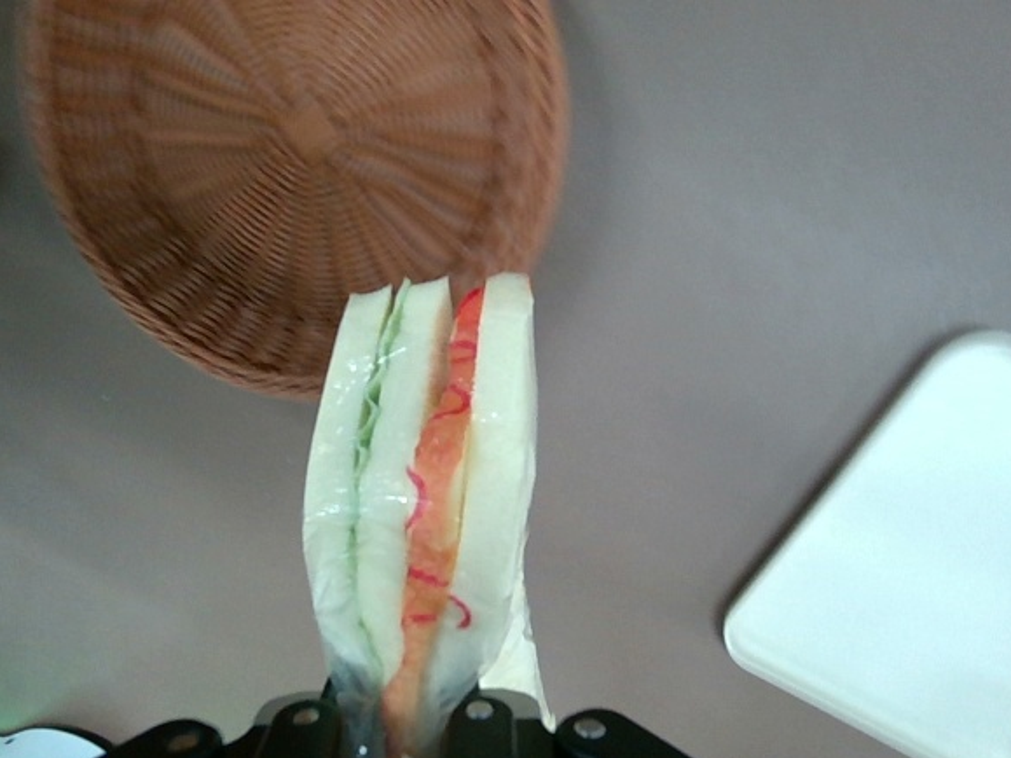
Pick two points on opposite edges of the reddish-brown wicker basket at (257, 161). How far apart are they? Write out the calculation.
Actual size ≈ 28.2 cm
Opposite edges: (56, 198), (556, 198)
Size in pixels = 556 - 56 = 500 px
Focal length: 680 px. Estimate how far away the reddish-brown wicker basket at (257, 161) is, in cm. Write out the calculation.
Distance from the camera = focal length × actual size / size in pixels = 680 × 28.2 / 500 = 38.4 cm
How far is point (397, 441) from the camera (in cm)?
13.5
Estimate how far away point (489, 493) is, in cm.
13.0
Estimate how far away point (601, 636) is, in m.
0.498
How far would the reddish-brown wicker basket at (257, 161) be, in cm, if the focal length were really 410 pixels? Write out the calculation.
Distance from the camera = focal length × actual size / size in pixels = 410 × 28.2 / 500 = 23.1 cm
